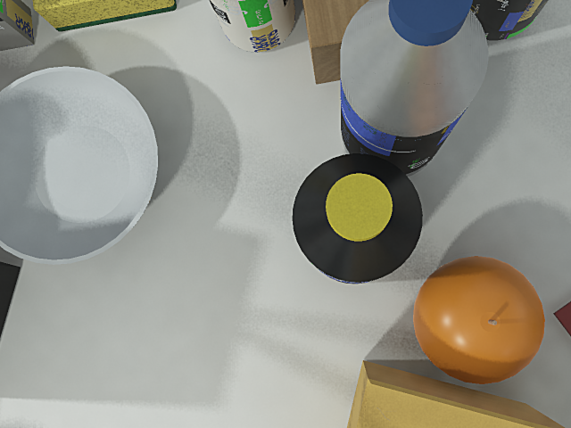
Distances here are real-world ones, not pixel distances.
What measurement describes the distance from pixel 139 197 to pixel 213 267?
6.8 centimetres

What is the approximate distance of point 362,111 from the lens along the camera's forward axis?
307 mm

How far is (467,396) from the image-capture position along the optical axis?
1.211 ft

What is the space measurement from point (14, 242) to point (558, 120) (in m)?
0.369

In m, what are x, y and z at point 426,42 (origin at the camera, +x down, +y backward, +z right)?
(-0.065, -0.246, 0.053)

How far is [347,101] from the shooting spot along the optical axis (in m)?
0.322

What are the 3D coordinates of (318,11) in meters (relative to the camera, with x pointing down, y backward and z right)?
(-0.120, -0.384, 0.020)

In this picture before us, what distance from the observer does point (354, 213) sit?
0.293 metres

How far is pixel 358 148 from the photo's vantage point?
1.267 feet

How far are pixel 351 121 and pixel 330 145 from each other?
9.8 cm

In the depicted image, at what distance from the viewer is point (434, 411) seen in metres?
0.330

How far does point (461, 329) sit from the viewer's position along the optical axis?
1.174ft

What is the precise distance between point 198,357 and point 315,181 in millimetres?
171

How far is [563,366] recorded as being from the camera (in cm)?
41.5

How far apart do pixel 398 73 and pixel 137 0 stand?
0.794 feet

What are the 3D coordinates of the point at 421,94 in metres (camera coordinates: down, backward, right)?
(-0.051, -0.279, 0.059)

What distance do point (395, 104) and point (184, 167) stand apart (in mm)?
205

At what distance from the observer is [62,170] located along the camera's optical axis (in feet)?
1.496
